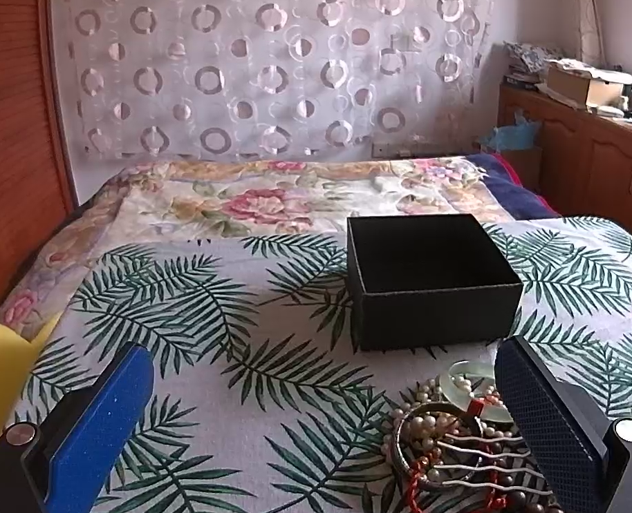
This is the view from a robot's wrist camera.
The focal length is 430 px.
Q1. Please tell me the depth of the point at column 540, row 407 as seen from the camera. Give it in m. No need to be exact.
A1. 0.08

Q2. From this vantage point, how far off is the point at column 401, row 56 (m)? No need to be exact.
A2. 1.99

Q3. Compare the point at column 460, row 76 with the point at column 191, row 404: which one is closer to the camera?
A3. point at column 191, row 404

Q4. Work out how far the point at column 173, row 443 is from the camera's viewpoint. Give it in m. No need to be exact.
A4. 0.25

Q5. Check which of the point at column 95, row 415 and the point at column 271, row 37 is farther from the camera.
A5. point at column 271, row 37

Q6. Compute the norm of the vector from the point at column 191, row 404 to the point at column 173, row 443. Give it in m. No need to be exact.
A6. 0.04

